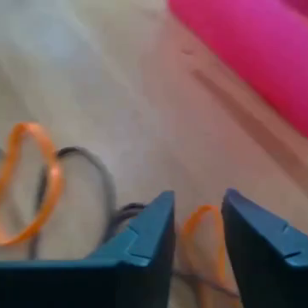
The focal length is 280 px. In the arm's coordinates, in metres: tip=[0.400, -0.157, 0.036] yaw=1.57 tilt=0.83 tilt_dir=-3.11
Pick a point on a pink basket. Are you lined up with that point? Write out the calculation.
Pink basket: at (298, 68)
Going straight down, the gripper lands at: (199, 226)
Error right in the image ≈ 0.050 m
Error up in the image ≈ 0.065 m
Image right, in the arm's axes = (cos(yaw), sin(yaw)) = (cos(1.57), sin(1.57)) = (0.001, 1.000)
Image up, in the arm's axes = (-sin(yaw), cos(yaw)) = (-1.000, 0.001)
Move = error right · image right + error up · image up = 0.050 · (0.001, 1.000) + 0.065 · (-1.000, 0.001) = (-0.065, 0.050) m
New position = tip + move = (0.400, -0.157) + (-0.065, 0.050) = (0.335, -0.107) m
Length of the move = √((-0.065)² + 0.050²) = 0.082 m
Lined up (within 0.02 m)? 0.082 ≥ 0.02, so no
